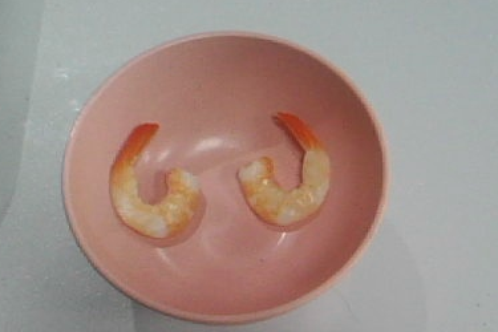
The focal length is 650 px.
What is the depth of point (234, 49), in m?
0.302
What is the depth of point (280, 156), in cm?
32.4
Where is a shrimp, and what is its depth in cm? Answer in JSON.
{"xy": [162, 219], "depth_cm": 31.0}
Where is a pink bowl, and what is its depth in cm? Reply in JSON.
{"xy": [213, 88], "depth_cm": 31.5}
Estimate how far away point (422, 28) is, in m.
0.370
